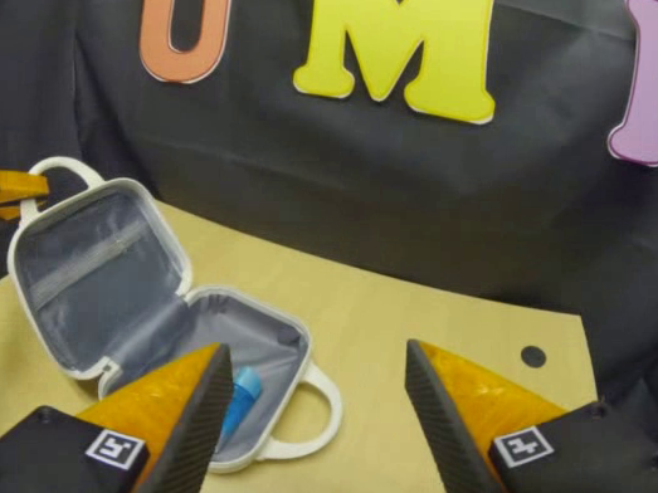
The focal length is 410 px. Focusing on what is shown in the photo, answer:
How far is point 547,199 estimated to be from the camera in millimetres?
627

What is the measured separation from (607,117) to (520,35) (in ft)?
0.708

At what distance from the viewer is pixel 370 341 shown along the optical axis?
669 millimetres

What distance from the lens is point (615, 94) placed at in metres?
0.475

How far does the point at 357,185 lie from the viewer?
2.427 ft

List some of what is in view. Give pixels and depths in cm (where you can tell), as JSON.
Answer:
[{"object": "raised lid", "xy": [96, 279]}, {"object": "suitcase", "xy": [169, 322]}, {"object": "blue skin care product", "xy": [242, 396]}, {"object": "bench", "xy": [394, 322], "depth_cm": 71.8}]

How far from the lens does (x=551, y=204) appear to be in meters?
0.631

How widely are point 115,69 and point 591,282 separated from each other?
4.429 feet

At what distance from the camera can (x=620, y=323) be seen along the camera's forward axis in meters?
0.741

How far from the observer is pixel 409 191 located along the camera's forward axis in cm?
70.7

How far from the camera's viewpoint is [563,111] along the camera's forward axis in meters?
0.527

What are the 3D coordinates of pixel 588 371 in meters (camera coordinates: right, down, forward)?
(0.493, 0.304, 0.609)

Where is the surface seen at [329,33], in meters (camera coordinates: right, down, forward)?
(0.001, -0.426, 0.604)

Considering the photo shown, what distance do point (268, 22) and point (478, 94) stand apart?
0.440m

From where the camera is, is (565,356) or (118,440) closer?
(118,440)

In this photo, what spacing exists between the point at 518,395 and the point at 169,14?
103.3cm

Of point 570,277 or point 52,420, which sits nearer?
point 52,420

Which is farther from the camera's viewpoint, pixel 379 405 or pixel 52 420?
pixel 379 405
